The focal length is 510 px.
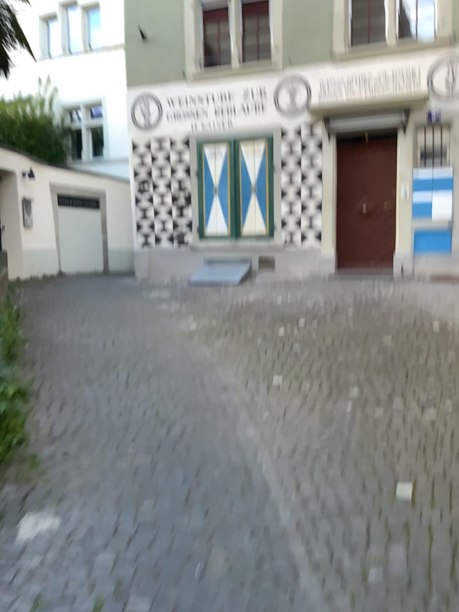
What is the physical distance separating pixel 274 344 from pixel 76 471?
8.87 feet

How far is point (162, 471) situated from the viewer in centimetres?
256

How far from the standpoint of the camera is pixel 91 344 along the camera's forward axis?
4906 millimetres

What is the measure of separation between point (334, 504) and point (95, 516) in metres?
1.05

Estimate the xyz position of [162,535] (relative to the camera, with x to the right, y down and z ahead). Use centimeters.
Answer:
(-27, 95, 205)

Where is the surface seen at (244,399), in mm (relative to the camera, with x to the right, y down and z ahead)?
(108, 702, 3574)

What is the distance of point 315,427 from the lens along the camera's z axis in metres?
3.06

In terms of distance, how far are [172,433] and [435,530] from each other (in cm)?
151

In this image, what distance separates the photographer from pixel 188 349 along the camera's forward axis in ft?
15.9

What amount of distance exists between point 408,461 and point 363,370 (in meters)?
1.43

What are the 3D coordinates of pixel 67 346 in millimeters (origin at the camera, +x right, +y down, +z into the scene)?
(-1516, 445, 4777)

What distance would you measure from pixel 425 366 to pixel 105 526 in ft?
9.37

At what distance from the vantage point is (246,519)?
219 cm

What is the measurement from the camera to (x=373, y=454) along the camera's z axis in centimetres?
269

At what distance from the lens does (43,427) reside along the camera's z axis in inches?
117

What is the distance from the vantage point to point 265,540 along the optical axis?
2049 mm

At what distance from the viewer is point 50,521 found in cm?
210

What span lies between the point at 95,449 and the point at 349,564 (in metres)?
1.45
